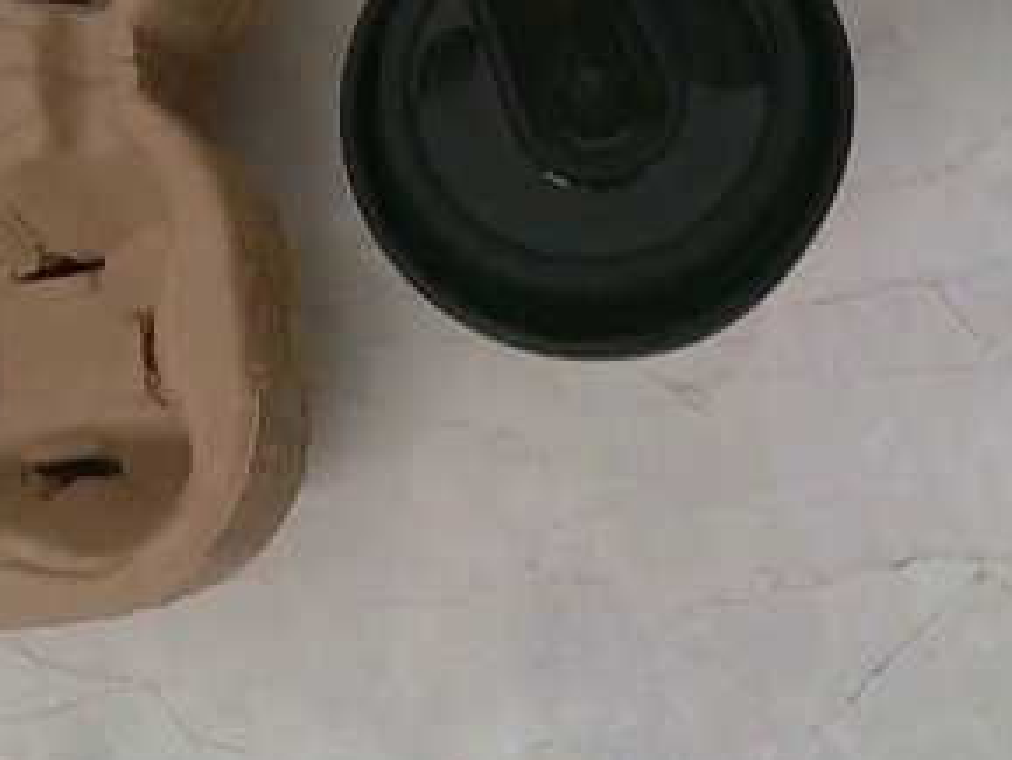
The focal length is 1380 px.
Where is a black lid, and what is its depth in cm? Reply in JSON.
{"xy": [600, 68], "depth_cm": 22.9}
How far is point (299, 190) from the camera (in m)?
0.356
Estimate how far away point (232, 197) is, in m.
0.270
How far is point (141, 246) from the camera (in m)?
0.302
